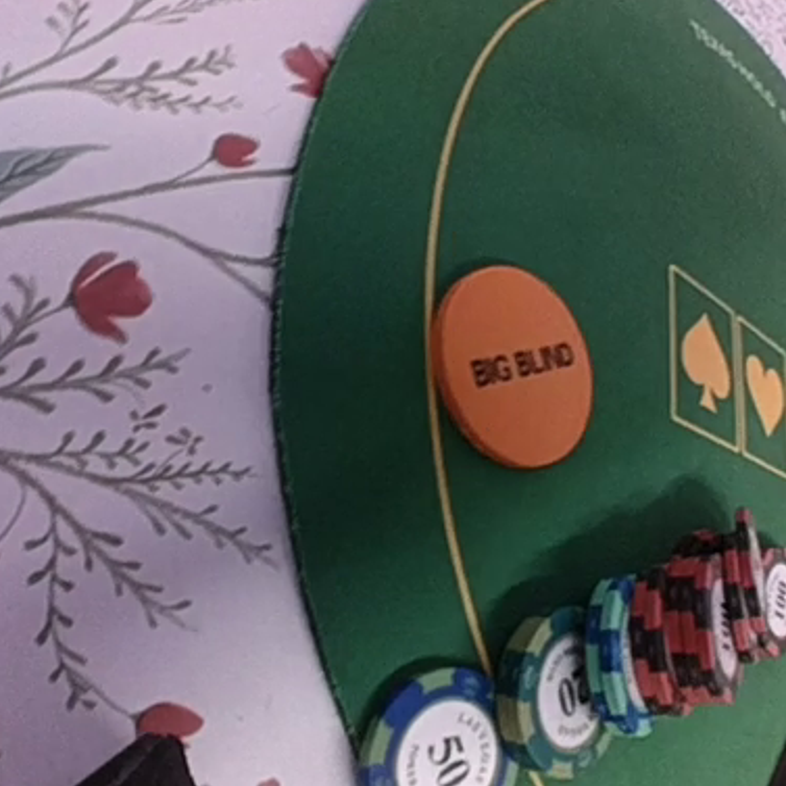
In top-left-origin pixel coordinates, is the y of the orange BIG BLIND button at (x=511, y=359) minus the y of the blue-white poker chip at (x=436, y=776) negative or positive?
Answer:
Negative
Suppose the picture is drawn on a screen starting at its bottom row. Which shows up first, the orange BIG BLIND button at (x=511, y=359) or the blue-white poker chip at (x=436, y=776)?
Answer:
The blue-white poker chip
